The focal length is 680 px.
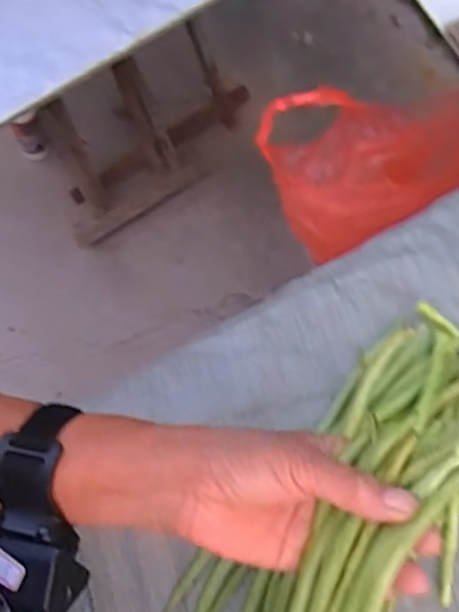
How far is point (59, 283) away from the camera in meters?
1.395

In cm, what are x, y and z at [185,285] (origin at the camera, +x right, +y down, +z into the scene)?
(-8.9, -3.4, 136.2)

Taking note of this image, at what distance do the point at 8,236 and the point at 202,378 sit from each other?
1013mm

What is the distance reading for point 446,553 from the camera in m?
0.442

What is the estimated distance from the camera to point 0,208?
4.664 feet

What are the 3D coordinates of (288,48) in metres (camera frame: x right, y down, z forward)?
(0.127, -0.564, 1.601)

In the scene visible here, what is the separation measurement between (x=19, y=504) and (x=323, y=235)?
0.510 m

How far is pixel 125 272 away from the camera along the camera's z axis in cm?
136.5

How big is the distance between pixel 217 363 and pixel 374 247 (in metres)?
0.160

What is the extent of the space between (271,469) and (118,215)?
108.8 centimetres

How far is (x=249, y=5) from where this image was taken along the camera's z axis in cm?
156.1

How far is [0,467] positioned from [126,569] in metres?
0.162

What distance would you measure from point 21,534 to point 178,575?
152mm

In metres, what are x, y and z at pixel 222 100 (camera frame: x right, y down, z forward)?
(-0.018, -0.408, 1.435)

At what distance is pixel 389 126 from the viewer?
31.81 inches

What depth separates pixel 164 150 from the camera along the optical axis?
1363 millimetres

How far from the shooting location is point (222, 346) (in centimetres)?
52.2

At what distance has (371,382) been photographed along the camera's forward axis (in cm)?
47.4
